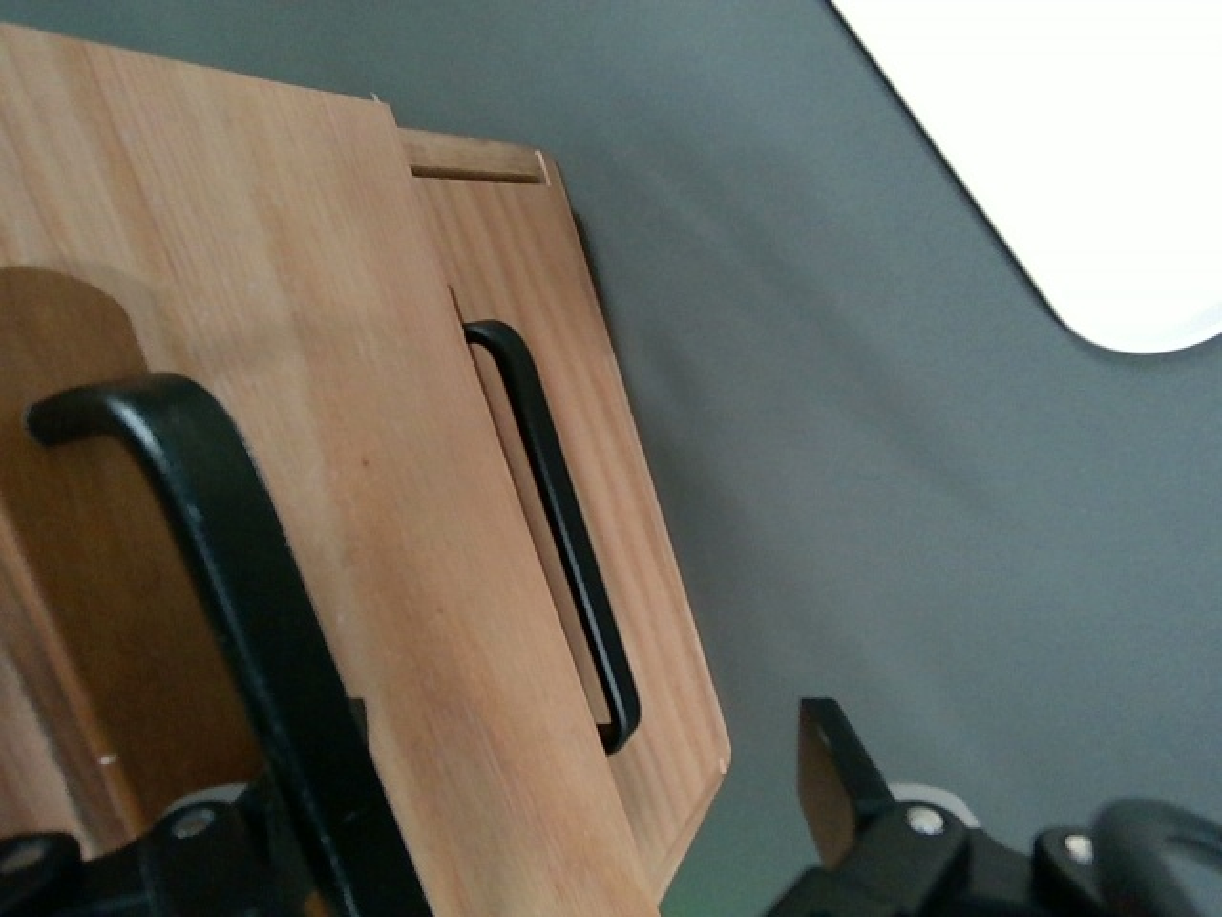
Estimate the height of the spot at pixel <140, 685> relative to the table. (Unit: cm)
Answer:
28.1 centimetres
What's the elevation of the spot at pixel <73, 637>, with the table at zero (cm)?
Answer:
28.7 centimetres
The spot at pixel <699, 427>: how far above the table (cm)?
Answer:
0.0 centimetres
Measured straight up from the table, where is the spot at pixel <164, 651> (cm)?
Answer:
27.6 centimetres
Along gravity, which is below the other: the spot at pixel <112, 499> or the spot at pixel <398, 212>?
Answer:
The spot at pixel <398, 212>
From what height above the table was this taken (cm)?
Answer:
33.8 centimetres
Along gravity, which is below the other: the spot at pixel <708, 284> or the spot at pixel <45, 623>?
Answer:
The spot at pixel <708, 284>
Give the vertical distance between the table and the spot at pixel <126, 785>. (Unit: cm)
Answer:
28.9 centimetres
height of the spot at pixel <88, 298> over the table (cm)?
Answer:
26.3 centimetres
